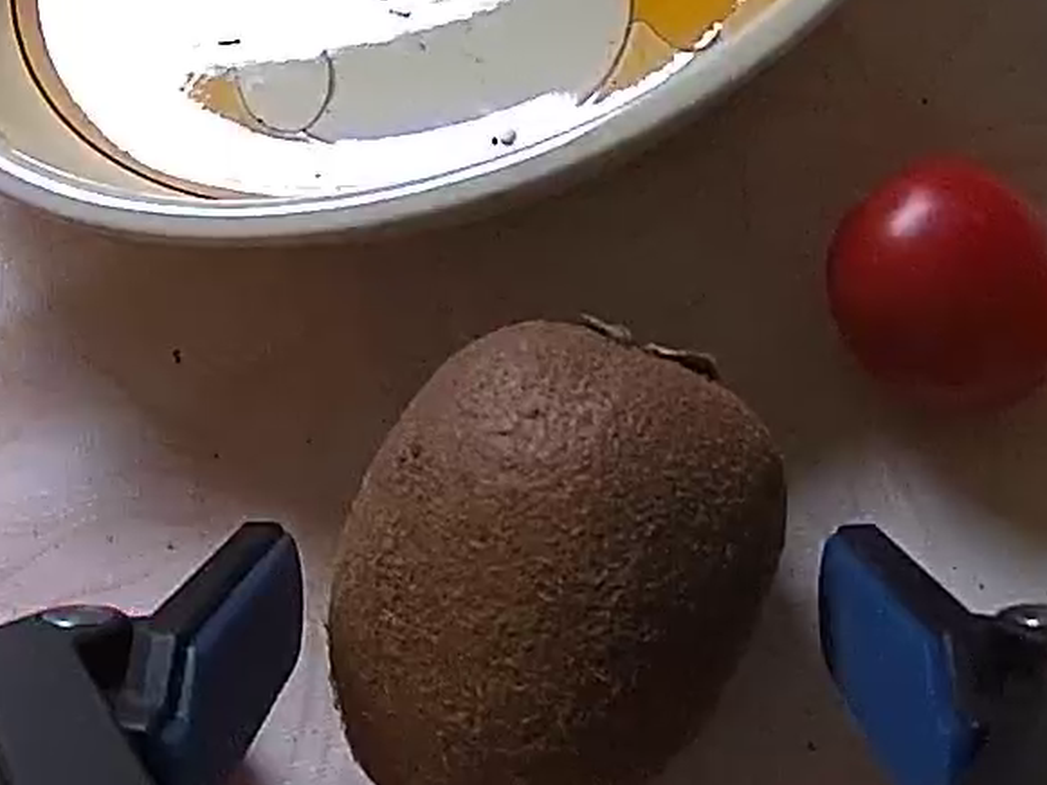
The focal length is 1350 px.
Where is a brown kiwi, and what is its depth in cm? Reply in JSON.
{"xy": [564, 521], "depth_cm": 12.1}
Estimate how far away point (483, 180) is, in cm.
17.1
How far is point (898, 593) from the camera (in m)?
0.11
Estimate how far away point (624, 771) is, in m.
0.12
